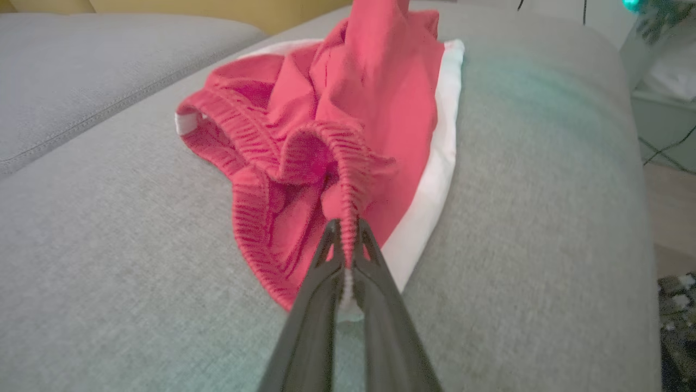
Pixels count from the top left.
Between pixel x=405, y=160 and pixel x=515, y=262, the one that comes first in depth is pixel x=515, y=262.
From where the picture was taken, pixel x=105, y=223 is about 14.9 cm away.
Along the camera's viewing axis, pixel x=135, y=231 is 14.4 cm out.
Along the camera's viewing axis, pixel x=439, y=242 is 13.6 cm out.
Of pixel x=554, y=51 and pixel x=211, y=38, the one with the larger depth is pixel x=211, y=38.
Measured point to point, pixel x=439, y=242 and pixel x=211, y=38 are 60.0 cm apart.
